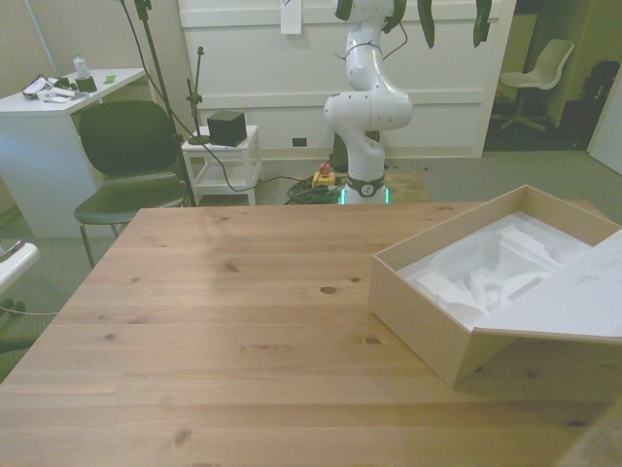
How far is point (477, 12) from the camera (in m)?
0.671
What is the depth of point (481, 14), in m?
0.667
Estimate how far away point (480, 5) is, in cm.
66.4
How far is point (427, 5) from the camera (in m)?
0.655
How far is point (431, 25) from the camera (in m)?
0.662
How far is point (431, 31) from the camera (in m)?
0.664
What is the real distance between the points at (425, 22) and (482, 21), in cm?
10.1
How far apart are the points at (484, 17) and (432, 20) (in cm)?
9.4
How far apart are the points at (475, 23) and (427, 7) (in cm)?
9.9
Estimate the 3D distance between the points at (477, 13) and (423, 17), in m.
0.097
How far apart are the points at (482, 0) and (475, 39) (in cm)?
6.1
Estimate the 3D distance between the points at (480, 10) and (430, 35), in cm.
9.9
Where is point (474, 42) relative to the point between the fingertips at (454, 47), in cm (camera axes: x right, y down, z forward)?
3.8, -1.1, 0.4
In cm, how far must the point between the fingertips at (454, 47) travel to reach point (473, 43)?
4.0
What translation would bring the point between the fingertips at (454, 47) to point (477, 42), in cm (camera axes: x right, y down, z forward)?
4.0, -0.6, -0.5
